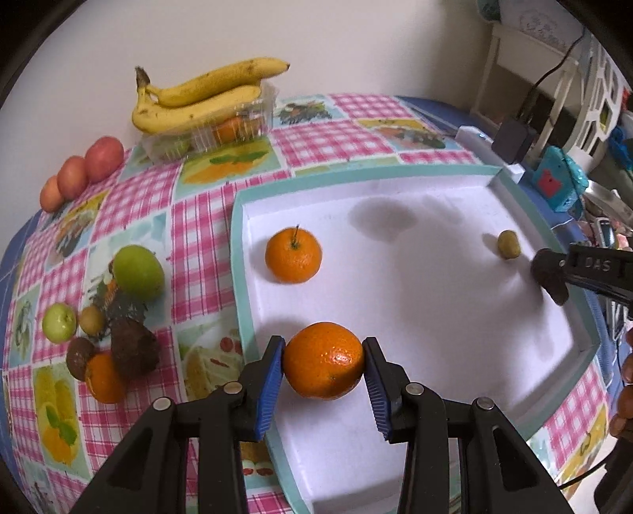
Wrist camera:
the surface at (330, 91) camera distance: 356 mm
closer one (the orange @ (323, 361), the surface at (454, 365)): The orange @ (323, 361)
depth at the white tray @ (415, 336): 146 mm
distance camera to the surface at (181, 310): 156 mm
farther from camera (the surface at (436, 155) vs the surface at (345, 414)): The surface at (436, 155)
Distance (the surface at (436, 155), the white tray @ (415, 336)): 224 mm
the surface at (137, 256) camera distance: 139 mm
